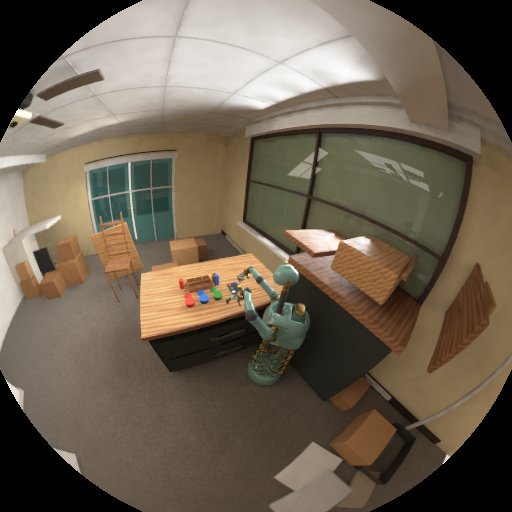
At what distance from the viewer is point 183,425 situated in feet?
3.128

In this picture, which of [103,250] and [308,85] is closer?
[308,85]

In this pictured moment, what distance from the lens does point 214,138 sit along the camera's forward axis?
363.9cm

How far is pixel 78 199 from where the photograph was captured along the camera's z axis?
2382 mm

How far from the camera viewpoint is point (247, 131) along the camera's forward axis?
2661 millimetres

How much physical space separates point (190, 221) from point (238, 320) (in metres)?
3.776

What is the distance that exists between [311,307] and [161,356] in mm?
1531

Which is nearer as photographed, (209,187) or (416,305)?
(416,305)

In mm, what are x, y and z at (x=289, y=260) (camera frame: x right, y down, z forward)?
(301, 40, 1496)

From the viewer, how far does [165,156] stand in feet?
10.718

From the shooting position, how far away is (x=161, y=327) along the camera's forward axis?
1.178 m

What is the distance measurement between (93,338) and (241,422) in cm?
231.8

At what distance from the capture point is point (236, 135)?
133.96 inches

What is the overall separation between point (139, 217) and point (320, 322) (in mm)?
4658

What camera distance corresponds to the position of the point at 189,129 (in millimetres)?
3019

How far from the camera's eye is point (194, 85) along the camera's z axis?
3.403 ft

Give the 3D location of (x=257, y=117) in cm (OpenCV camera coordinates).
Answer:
(2.6, -236.2, 220.0)

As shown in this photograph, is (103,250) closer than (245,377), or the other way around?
(245,377)

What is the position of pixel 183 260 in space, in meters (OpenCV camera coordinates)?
(-1.461, 0.091, 3.188)

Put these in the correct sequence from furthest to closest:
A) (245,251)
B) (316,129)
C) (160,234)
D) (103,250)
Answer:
(160,234), (245,251), (103,250), (316,129)

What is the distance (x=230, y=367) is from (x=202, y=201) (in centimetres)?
410.9

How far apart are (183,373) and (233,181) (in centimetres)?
404.6

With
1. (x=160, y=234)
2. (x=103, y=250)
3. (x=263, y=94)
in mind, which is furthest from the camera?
(x=160, y=234)
